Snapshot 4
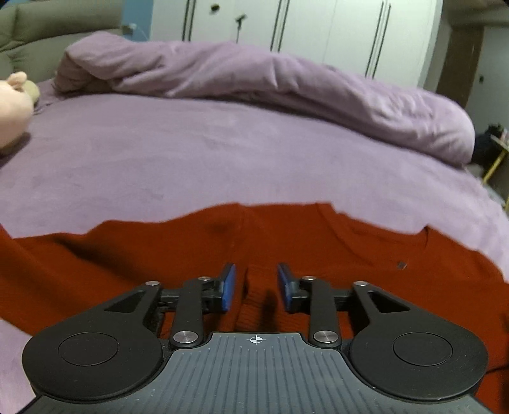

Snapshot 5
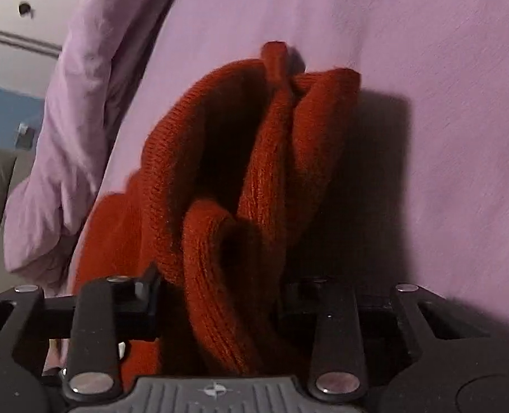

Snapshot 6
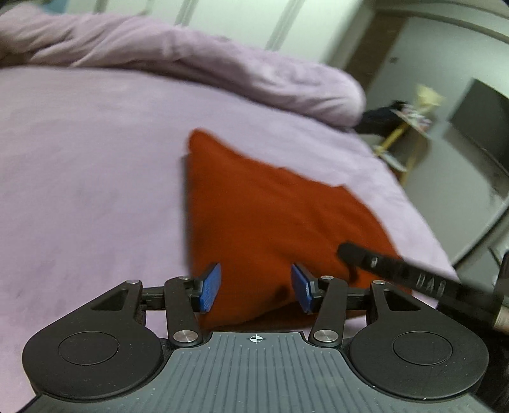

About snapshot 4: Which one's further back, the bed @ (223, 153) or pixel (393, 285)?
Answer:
bed @ (223, 153)
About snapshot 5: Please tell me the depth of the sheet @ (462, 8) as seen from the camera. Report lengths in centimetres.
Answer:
11.7
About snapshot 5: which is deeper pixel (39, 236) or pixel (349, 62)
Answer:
pixel (39, 236)
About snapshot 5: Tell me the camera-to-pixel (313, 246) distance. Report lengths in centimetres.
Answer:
16.2
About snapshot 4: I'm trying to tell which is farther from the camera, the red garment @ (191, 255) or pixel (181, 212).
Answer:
pixel (181, 212)
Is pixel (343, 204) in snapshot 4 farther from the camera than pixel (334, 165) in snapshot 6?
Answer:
no
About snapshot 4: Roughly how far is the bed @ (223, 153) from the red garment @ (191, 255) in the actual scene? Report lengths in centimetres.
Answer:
21.9
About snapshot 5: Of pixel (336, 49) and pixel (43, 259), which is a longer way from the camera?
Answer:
pixel (43, 259)
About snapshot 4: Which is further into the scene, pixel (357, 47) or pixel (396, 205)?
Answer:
pixel (357, 47)
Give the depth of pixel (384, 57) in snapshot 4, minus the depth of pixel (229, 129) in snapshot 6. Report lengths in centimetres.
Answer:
92.3
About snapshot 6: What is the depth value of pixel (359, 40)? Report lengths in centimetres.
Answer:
277.6
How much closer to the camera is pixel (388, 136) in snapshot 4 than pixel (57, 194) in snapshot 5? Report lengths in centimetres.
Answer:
45.3
